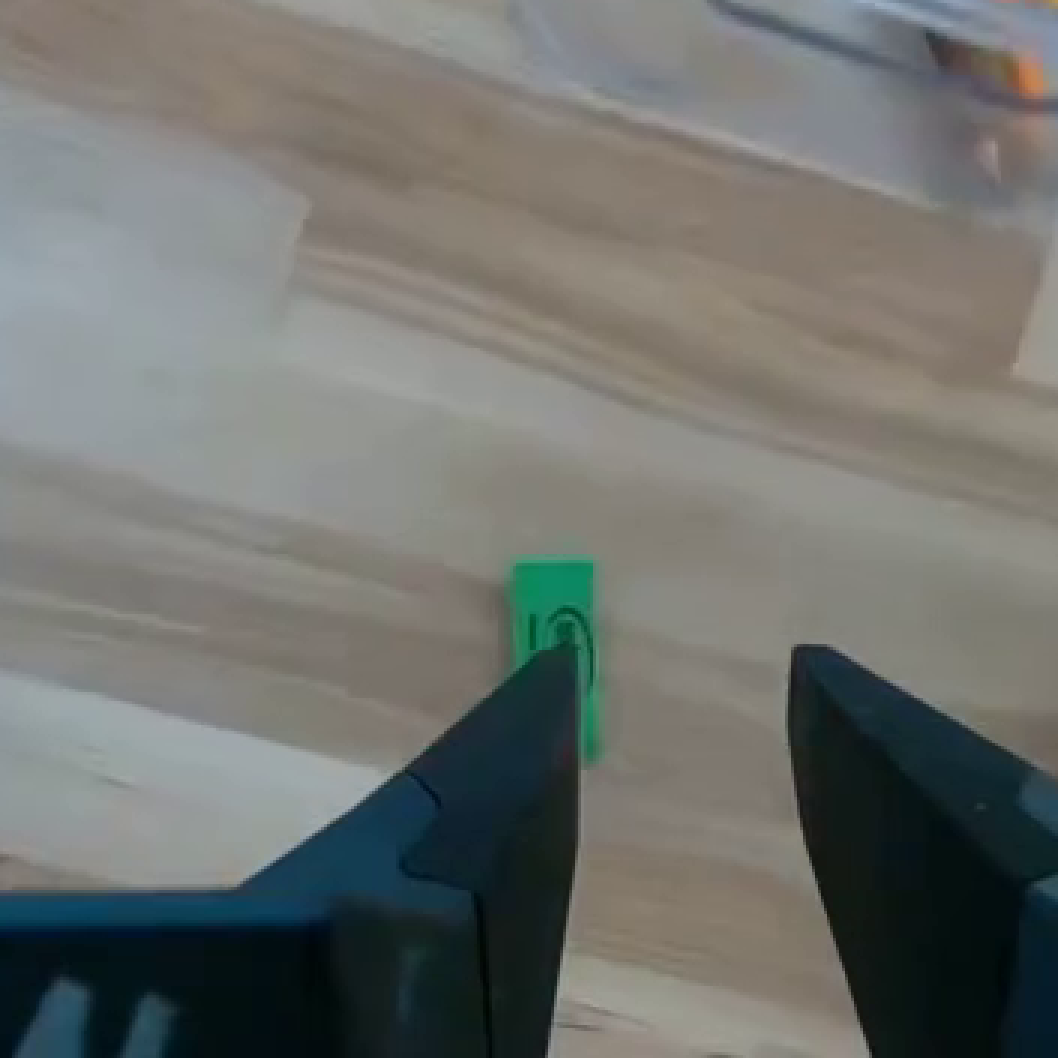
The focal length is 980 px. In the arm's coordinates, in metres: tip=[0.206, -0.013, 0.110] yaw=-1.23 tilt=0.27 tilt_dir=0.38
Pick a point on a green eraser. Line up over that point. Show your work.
Green eraser: at (549, 582)
Spot straight below the gripper: (657, 553)
Error right in the image: about -0.025 m
Error up in the image: about -0.006 m
Image right, in the arm's axes = (cos(yaw), sin(yaw)) = (cos(-1.23), sin(-1.23)) = (0.334, -0.942)
Image up, in the arm's axes = (-sin(yaw), cos(yaw)) = (0.942, 0.334)
Move = error right * image right + error up * image up = -0.025 * (0.334, -0.942) + (-0.006) * (0.942, 0.334) = (-0.014, 0.022) m
Target = tip + move = (0.206, -0.013) + (-0.014, 0.022) = (0.192, 0.009) m
Length of the move = sqrt((-0.014)^2 + 0.022^2) = 0.026 m
Lined up already (within 0.02 m)? 0.026 >= 0.02, so no
